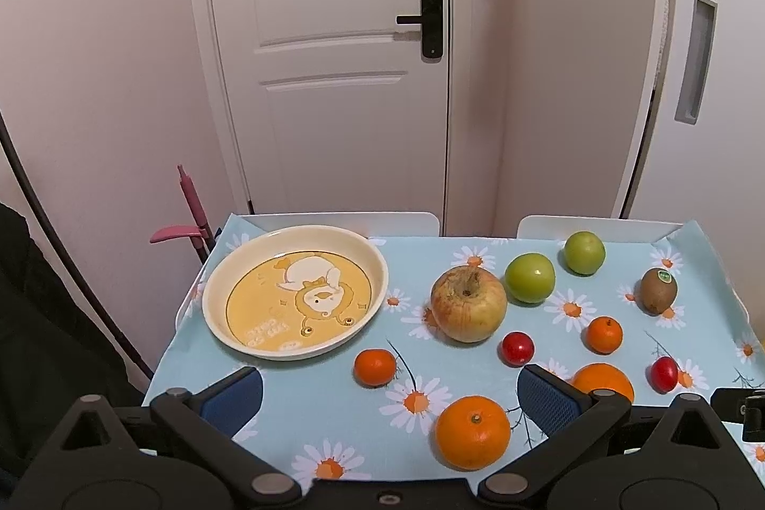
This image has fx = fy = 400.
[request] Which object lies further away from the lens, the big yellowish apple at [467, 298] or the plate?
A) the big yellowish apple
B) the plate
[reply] B
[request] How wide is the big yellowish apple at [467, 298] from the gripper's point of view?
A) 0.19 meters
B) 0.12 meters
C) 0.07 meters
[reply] C
